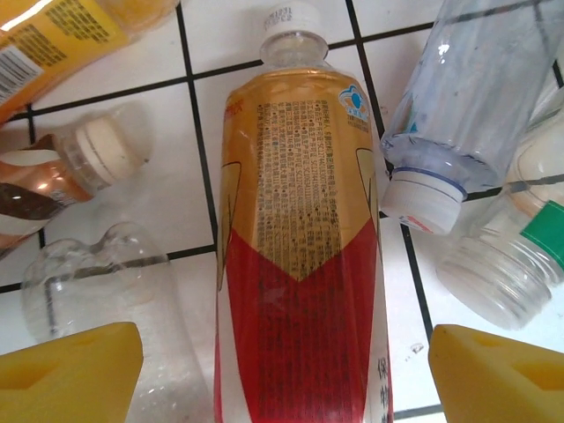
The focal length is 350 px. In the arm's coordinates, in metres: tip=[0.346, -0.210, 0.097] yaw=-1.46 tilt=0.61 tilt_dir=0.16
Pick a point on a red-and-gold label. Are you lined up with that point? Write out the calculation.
Red-and-gold label: at (300, 264)
Going straight down, the gripper lands at: (287, 325)
Offset right in the image ~ 0.004 m
Offset up in the image ~ 0.021 m
Image right, in the arm's axes = (cos(yaw), sin(yaw)) = (cos(-1.46), sin(-1.46)) = (0.111, -0.994)
Image up, in the arm's axes = (-sin(yaw), cos(yaw)) = (0.994, 0.111)
Move = offset right * image right + offset up * image up = 0.004 * (0.111, -0.994) + 0.021 * (0.994, 0.111) = (0.021, -0.002) m
Goal = tip + move = (0.346, -0.210) + (0.021, -0.002) = (0.367, -0.212) m
Length of the move = sqrt(0.021**2 + (-0.002)**2) = 0.021 m
Lined up (within 0.02 m)? 0.021 >= 0.02, so no
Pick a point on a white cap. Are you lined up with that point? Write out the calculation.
White cap: at (424, 201)
Going straight down, the gripper lands at: (287, 325)
Offset right in the image ~ 0.055 m
Offset up in the image ~ 0.046 m
Image right, in the arm's axes = (cos(yaw), sin(yaw)) = (cos(-1.46), sin(-1.46)) = (0.111, -0.994)
Image up, in the arm's axes = (-sin(yaw), cos(yaw)) = (0.994, 0.111)
Move = offset right * image right + offset up * image up = 0.055 * (0.111, -0.994) + 0.046 * (0.994, 0.111) = (0.052, -0.050) m
Goal = tip + move = (0.346, -0.210) + (0.052, -0.050) = (0.398, -0.260) m
Length of the move = sqrt(0.052**2 + (-0.050)**2) = 0.072 m
Lined up (within 0.02 m)? 0.072 >= 0.02, so no
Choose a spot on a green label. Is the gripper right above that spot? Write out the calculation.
Green label: at (548, 231)
Going straight down, the gripper lands at: (287, 325)
Offset right in the image ~ 0.099 m
Offset up in the image ~ 0.033 m
Image right, in the arm's axes = (cos(yaw), sin(yaw)) = (cos(-1.46), sin(-1.46)) = (0.111, -0.994)
Image up, in the arm's axes = (-sin(yaw), cos(yaw)) = (0.994, 0.111)
Move = offset right * image right + offset up * image up = 0.099 * (0.111, -0.994) + 0.033 * (0.994, 0.111) = (0.044, -0.095) m
Goal = tip + move = (0.346, -0.210) + (0.044, -0.095) = (0.390, -0.305) m
Length of the move = sqrt(0.044**2 + (-0.095)**2) = 0.105 m
Lined up (within 0.02 m)? 0.105 >= 0.02, so no
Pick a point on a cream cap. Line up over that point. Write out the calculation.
Cream cap: at (109, 149)
Going straight down, the gripper lands at: (287, 325)
Offset right in the image ~ -0.088 m
Offset up in the image ~ 0.076 m
Image right, in the arm's axes = (cos(yaw), sin(yaw)) = (cos(-1.46), sin(-1.46)) = (0.111, -0.994)
Image up, in the arm's axes = (-sin(yaw), cos(yaw)) = (0.994, 0.111)
Move = offset right * image right + offset up * image up = -0.088 * (0.111, -0.994) + 0.076 * (0.994, 0.111) = (0.066, 0.096) m
Goal = tip + move = (0.346, -0.210) + (0.066, 0.096) = (0.412, -0.114) m
Length of the move = sqrt(0.066**2 + 0.096**2) = 0.116 m
Lined up to begin with (within 0.02 m)? 0.116 >= 0.02, so no
